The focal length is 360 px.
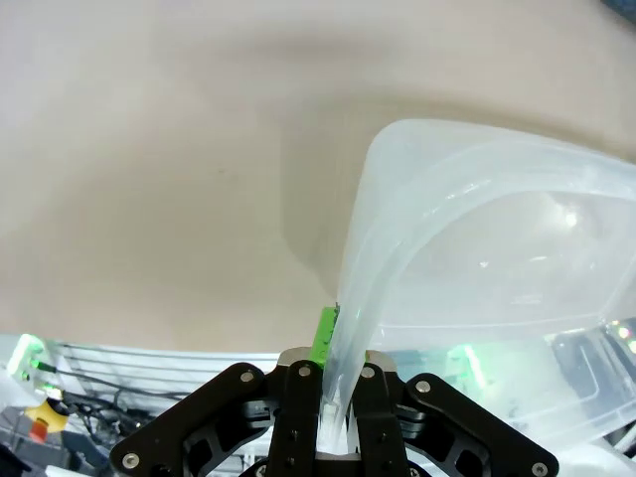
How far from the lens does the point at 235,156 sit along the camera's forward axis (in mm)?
197

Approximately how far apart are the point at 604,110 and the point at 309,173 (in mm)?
219

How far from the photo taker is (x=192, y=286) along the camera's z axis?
0.244 meters

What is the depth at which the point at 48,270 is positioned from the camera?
0.230m

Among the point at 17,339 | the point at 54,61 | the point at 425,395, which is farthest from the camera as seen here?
the point at 17,339

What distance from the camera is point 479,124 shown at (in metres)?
0.193

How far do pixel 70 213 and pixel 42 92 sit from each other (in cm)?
8.5

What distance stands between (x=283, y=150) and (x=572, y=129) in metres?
0.196

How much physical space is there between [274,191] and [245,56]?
80mm

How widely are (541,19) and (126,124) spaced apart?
0.255m

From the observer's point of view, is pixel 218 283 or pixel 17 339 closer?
pixel 218 283

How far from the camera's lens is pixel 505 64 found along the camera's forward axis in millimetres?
174

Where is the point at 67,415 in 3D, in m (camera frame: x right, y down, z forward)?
(-0.510, 0.350, 0.546)

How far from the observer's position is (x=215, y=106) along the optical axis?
0.181 metres

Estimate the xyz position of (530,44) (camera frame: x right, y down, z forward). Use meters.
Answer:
(0.127, -0.120, 0.166)

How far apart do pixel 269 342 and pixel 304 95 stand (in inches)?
7.34

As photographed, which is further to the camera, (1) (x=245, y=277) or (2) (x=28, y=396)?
(2) (x=28, y=396)

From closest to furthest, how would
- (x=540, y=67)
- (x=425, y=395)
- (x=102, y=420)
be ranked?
(x=425, y=395)
(x=540, y=67)
(x=102, y=420)

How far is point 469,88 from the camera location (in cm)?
18.2

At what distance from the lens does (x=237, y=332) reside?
10.63 inches

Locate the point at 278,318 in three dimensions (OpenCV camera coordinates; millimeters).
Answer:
(-29, 56, 264)

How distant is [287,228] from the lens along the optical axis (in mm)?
224

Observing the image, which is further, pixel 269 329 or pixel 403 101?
pixel 269 329
